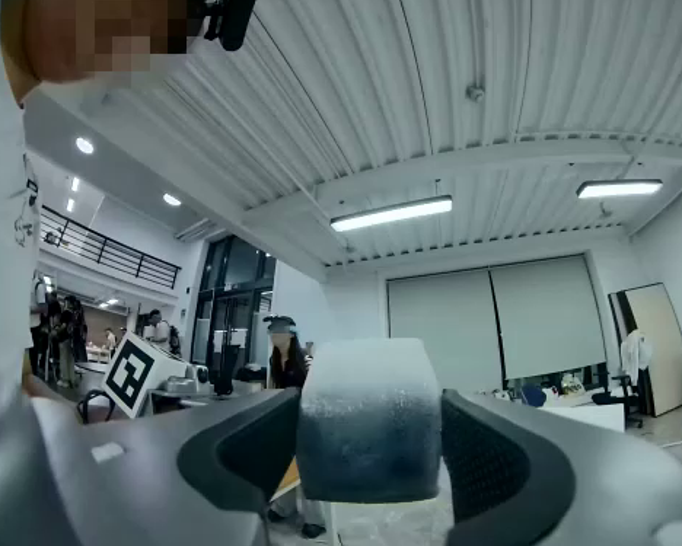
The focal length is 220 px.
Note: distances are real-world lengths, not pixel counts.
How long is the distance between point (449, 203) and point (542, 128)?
42.62 inches

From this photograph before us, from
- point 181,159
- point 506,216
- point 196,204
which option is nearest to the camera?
point 181,159

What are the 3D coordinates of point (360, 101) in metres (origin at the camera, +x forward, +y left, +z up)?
(1.386, -0.108, 1.256)

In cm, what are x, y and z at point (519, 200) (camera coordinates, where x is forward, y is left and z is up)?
(210.3, -213.5, 93.0)

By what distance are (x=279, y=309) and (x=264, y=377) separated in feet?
4.786

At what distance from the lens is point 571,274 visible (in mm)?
2505

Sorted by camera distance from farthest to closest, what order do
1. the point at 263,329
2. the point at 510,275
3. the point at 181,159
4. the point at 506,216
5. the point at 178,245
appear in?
1. the point at 178,245
2. the point at 263,329
3. the point at 510,275
4. the point at 506,216
5. the point at 181,159

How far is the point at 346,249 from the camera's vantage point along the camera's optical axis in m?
2.751

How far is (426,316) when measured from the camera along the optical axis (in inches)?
136.77

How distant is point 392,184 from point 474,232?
1817 mm

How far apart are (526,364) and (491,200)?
253.2 centimetres

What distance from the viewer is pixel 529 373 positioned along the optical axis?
2.410 metres

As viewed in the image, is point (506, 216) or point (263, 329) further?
point (263, 329)

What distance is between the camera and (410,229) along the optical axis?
2975 millimetres

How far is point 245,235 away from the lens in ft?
9.056

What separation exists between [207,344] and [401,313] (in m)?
5.521

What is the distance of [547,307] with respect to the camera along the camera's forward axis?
2578mm

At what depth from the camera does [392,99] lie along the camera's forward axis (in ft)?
4.403

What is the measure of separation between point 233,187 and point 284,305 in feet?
9.248

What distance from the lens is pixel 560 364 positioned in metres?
2.204

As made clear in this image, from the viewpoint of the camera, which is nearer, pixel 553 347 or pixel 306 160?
pixel 306 160

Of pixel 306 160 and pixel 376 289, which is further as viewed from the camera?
pixel 376 289

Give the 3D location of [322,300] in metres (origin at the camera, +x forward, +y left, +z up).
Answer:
(4.241, 0.357, -0.532)
